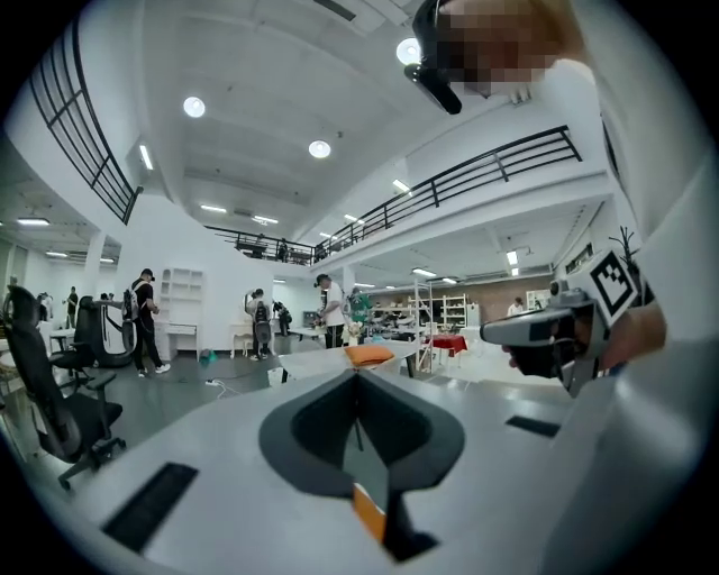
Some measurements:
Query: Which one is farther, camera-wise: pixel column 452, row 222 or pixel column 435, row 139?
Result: Pixel column 435, row 139.
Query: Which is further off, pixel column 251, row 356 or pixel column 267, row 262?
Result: Pixel column 267, row 262.
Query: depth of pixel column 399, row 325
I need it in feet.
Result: 11.4 feet.
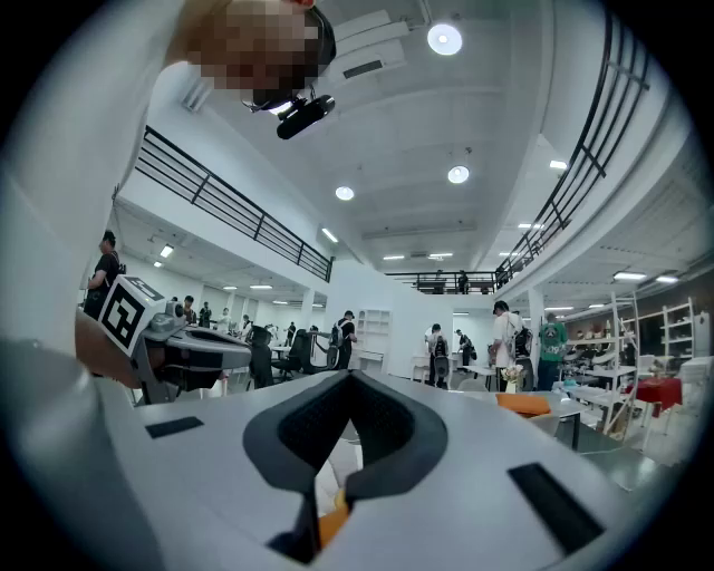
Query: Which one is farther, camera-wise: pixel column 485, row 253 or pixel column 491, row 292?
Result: Pixel column 485, row 253.
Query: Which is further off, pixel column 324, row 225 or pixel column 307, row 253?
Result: Pixel column 324, row 225.
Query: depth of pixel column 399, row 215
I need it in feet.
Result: 21.7 feet.
